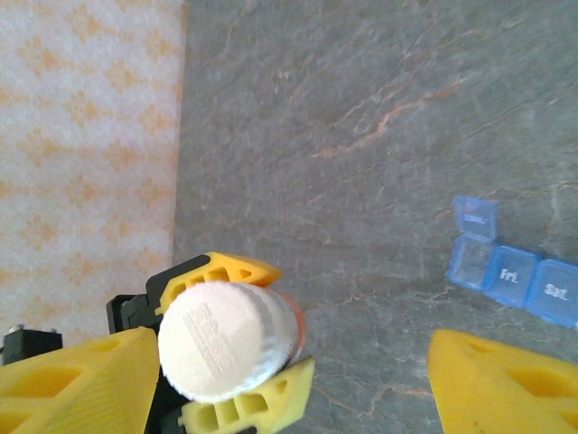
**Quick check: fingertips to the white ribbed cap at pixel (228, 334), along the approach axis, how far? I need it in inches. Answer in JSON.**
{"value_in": 1}

